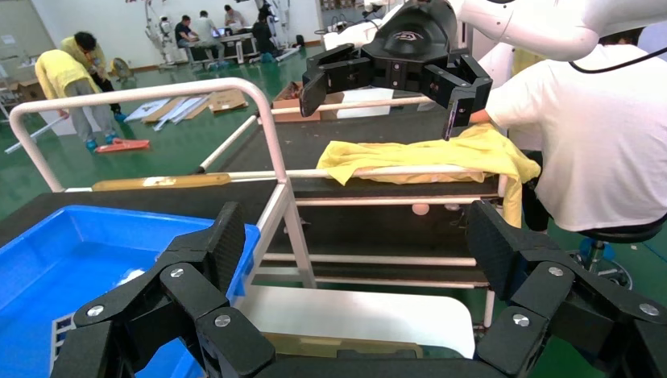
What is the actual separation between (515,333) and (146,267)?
23.72 inches

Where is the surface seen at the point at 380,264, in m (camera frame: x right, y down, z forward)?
(0.185, 0.298, 1.373)

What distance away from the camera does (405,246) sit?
4.514 feet

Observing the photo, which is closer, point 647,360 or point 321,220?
point 647,360

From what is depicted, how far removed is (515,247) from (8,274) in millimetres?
665

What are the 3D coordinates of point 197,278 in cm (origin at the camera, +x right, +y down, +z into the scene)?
(-4.0, 2.6, 10.2)

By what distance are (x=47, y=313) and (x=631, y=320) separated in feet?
2.099

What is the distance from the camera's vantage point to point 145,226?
22.70 inches

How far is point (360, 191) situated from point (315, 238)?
1.077ft

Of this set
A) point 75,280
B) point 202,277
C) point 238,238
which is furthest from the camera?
point 75,280

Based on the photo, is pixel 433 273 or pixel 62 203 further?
pixel 433 273

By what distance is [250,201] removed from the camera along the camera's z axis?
74.1 cm

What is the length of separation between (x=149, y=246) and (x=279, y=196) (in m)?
0.272

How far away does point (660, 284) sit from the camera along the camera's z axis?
1.566 meters

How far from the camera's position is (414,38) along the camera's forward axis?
1.053ft

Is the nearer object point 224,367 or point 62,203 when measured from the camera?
point 224,367

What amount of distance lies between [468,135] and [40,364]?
4.853 feet

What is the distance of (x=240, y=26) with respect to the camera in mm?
5496

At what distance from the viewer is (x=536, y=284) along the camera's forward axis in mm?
96

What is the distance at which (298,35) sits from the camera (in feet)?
18.268

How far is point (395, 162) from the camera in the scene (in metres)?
1.278

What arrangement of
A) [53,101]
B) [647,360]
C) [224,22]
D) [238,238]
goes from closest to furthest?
[647,360] < [238,238] < [53,101] < [224,22]

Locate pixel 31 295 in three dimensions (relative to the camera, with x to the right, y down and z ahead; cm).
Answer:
(-44.9, 15.8, 51.4)
